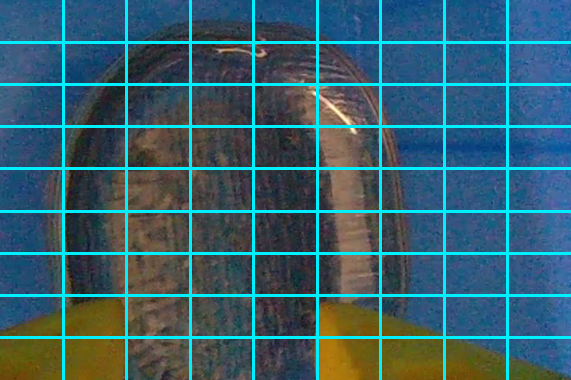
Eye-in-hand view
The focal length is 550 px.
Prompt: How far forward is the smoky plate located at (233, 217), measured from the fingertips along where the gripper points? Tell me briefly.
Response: Still 8.3cm.

